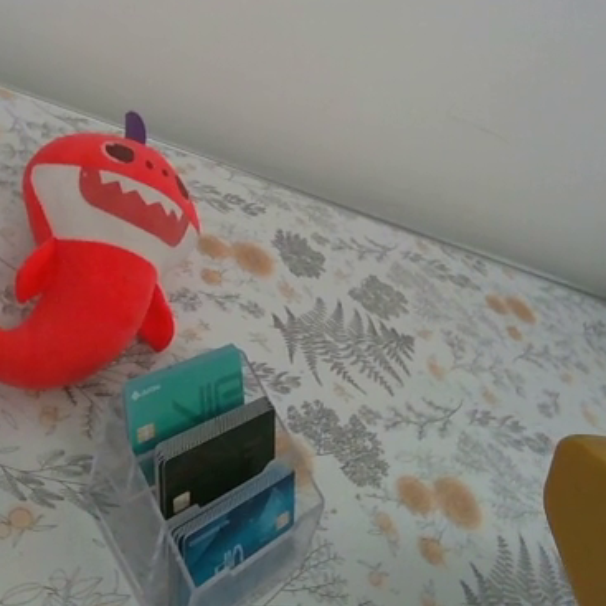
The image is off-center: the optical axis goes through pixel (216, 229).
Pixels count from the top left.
Estimate the position of the red shark plush with respect to the gripper's fingertips: three numbers x, y, z in centimeters, camera axes x right, y down, z forward. (-6.8, -4.5, 31.8)
the fingertips are the origin. camera axes are x right, y down, z forward. where is the teal card, in centimeters? (-2.5, 5.8, 26.4)
